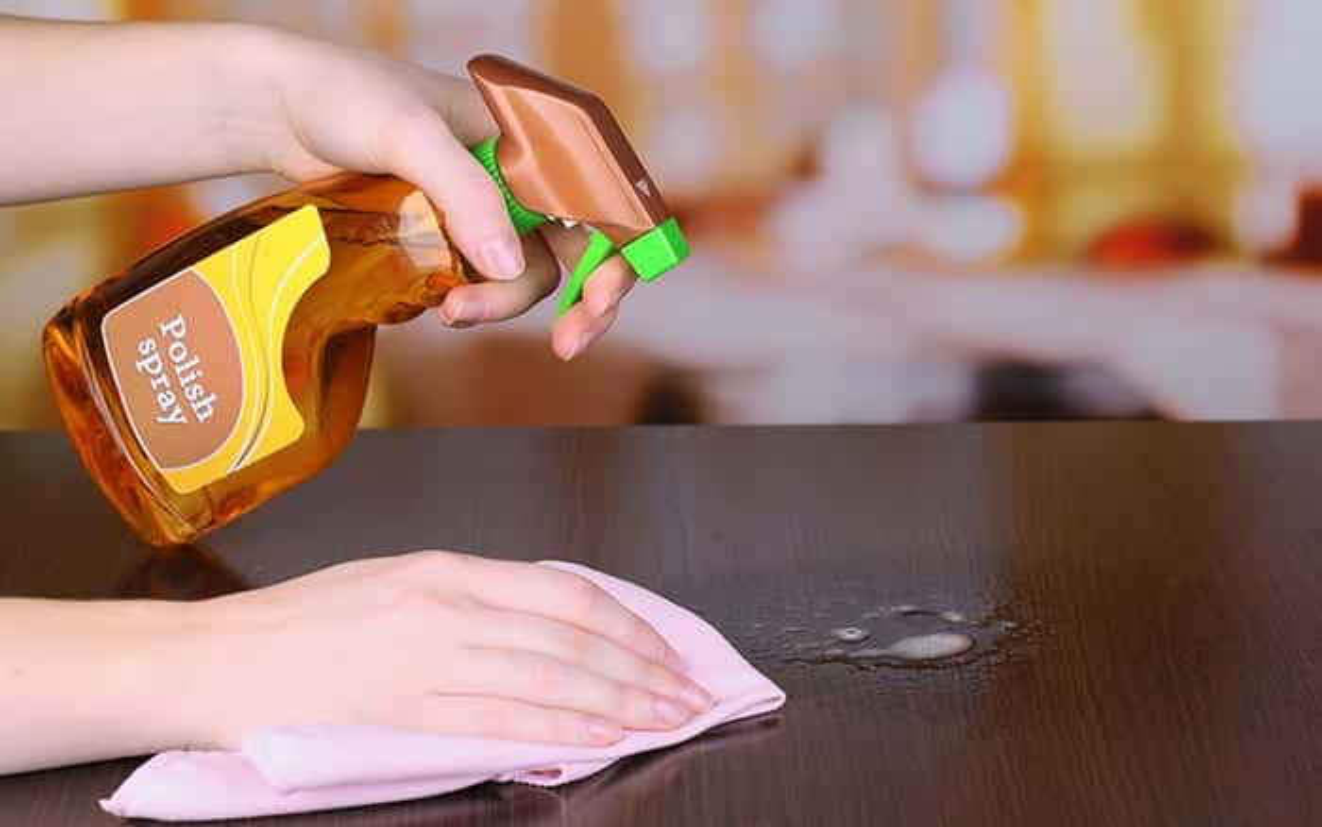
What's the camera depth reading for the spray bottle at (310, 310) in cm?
136 centimetres.

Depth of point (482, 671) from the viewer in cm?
120 centimetres.

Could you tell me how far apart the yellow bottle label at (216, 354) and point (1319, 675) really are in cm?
44 centimetres.

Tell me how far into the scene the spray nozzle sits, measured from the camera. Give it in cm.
128 centimetres.

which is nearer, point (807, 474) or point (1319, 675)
Point (1319, 675).

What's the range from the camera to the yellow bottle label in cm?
135 centimetres.

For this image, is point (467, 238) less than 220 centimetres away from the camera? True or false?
True.

